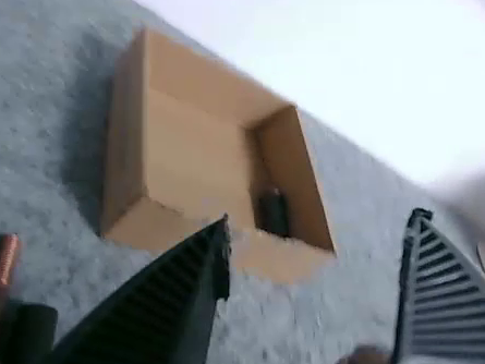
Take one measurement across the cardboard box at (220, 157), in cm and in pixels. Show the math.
Real span ≈ 15.8 cm
Opposite edges: (109, 132), (316, 179)
Apparent span = √((316 - 109)² + (179 - 132)²) = 212 px
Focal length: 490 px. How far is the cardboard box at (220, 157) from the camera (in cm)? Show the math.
Distance from the camera = focal length × real span / apparent span = 490 × 15.8 / 212 = 36.5 cm
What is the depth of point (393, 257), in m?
0.49
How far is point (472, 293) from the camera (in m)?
0.09
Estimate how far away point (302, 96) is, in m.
0.54
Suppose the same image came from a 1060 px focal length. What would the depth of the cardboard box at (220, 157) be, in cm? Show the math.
Distance from the camera = focal length × real span / apparent span = 1060 × 15.8 / 212 = 79.0 cm
